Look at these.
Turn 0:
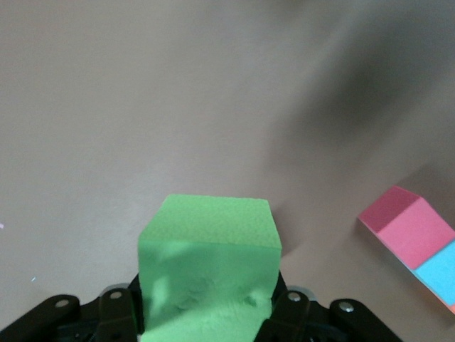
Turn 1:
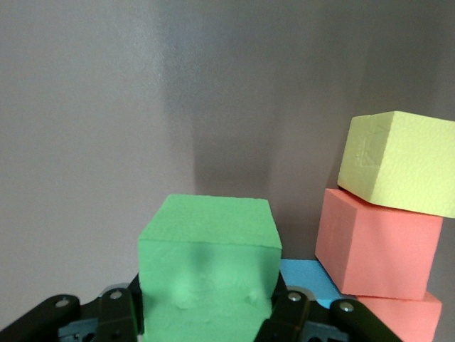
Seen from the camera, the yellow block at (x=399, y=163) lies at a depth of 17.2 centimetres.
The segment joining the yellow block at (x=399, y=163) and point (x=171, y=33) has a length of 18.6 centimetres.
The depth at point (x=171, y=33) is 21.1 centimetres.
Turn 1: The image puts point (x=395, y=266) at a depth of 18.6 centimetres.
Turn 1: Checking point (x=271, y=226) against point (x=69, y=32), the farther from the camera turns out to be point (x=69, y=32).
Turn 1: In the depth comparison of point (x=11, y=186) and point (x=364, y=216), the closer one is point (x=364, y=216).
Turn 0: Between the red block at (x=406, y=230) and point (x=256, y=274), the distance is 25.5 centimetres.
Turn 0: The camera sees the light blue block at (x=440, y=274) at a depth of 29.9 centimetres.
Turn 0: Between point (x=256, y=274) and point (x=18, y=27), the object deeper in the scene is point (x=18, y=27).
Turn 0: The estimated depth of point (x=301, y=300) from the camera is 11.1 centimetres.
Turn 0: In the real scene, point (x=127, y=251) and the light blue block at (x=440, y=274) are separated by 38.6 centimetres, point to point.
